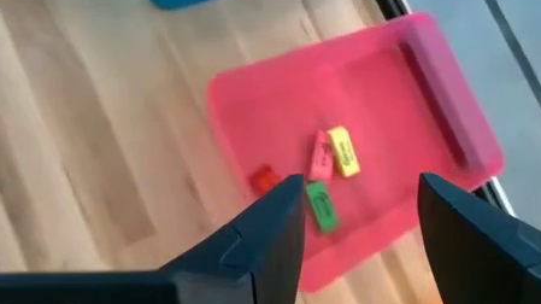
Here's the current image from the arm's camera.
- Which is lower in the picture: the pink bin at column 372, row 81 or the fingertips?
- The fingertips are lower in the picture.
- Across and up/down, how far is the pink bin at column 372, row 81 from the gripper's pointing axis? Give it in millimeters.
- The gripper should go 37 mm right and 55 mm down.
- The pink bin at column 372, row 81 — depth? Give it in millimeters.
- Depth: 444 mm.
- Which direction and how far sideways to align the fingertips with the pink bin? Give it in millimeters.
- 37 mm right.
